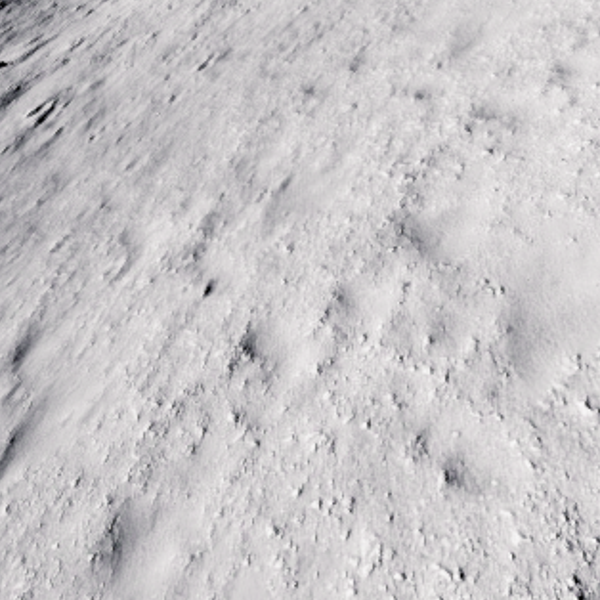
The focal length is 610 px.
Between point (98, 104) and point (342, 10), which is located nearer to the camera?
point (342, 10)

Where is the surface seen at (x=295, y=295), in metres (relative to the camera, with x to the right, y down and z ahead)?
(-0.05, -0.10, 7.16)

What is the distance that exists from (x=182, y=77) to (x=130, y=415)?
9.91 m

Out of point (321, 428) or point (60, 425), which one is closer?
point (321, 428)

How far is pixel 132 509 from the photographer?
6262mm

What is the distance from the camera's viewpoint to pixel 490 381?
5.23 m

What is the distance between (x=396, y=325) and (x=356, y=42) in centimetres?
728

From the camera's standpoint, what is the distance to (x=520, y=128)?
707 centimetres

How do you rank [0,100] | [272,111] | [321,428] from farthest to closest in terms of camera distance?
[0,100] > [272,111] > [321,428]

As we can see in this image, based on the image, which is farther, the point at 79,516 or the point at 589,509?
the point at 79,516

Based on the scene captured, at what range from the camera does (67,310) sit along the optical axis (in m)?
9.23

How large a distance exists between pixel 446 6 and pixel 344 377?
7742 mm

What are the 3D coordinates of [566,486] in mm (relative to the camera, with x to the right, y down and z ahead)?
(1852, 1246, 4450)

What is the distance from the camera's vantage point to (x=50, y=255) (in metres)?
10.6

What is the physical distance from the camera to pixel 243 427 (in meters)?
6.26

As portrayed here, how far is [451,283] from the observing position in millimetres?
6088

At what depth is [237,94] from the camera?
1208 centimetres

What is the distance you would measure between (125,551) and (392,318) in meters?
3.22

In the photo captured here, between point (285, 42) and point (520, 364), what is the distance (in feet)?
33.5

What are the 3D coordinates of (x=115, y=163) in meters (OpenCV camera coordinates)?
(-3.75, -2.84, 12.29)

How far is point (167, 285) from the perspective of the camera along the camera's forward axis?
8.50 meters

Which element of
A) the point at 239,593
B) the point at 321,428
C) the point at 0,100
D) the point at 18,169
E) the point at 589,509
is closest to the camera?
the point at 589,509

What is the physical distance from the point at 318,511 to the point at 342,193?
4153mm
